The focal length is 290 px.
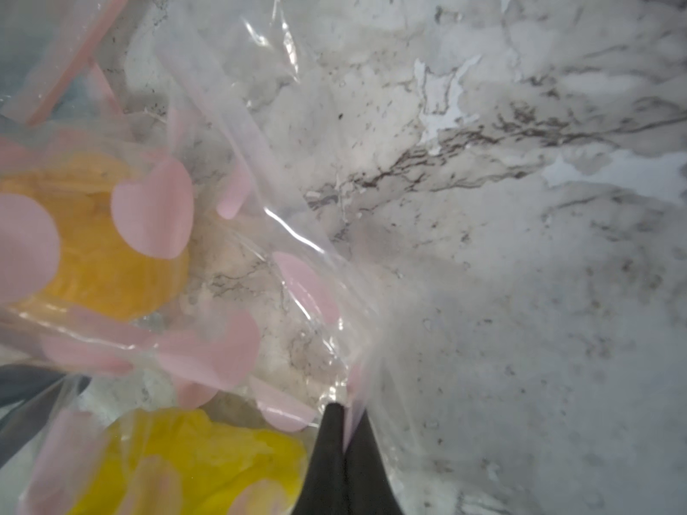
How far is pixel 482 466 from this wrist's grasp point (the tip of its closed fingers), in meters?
0.050

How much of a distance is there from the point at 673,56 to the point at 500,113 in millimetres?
41

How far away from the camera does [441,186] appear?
9.9 cm

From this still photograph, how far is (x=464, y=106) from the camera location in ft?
0.314

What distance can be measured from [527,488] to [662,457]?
36mm

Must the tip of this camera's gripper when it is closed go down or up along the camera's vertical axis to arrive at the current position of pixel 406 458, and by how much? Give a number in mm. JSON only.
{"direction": "down", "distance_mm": 18}

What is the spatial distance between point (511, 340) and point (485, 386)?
0.054 ft

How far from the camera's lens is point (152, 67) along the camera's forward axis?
146 millimetres

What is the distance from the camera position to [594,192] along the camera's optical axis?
85 mm

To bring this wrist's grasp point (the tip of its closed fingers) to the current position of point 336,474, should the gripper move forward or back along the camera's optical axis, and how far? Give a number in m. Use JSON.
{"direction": "back", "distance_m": 0.029}

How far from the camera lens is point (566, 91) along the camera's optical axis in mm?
86

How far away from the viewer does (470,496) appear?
0.098m

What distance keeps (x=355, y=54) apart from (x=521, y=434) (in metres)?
0.134

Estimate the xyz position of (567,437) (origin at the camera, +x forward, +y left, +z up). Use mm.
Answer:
(88, -67, -50)

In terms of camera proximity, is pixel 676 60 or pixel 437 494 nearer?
pixel 676 60

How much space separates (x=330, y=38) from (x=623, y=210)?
0.363ft

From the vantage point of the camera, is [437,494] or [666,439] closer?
[666,439]

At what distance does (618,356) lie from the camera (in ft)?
0.275

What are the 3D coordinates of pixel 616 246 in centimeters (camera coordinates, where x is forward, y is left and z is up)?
(8.3, -7.7, 0.3)

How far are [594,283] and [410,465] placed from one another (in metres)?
0.082

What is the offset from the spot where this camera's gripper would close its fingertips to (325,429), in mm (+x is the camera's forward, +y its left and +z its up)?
(-15, 3, 6)

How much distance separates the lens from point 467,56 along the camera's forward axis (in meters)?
0.095

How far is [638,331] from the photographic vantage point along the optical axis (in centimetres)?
8.2

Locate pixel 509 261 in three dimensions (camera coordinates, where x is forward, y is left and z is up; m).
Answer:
(0.093, -0.052, -0.001)
